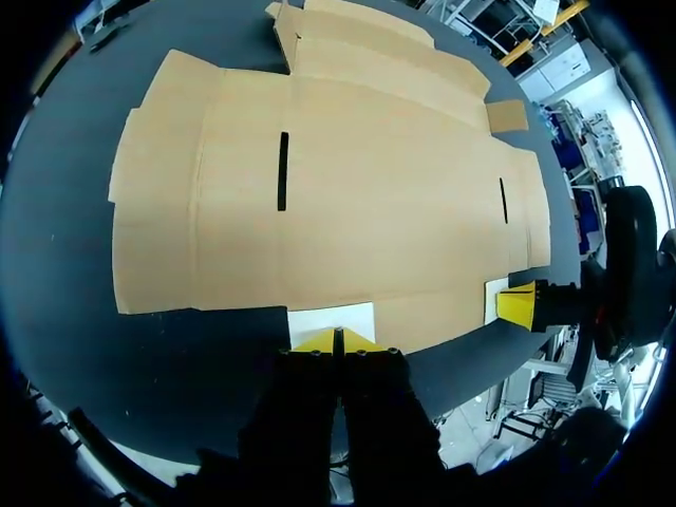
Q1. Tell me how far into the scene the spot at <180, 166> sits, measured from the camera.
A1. Close to 9.5 centimetres.

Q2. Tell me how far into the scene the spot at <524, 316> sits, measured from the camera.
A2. Close to 11.4 centimetres.

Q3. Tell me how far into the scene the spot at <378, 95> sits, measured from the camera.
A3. Close to 14.2 centimetres.

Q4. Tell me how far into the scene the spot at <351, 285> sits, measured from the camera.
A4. Close to 11.3 centimetres.

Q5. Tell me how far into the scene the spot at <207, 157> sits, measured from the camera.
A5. Close to 10.0 centimetres.

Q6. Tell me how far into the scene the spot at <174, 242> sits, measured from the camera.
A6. Close to 9.0 centimetres.

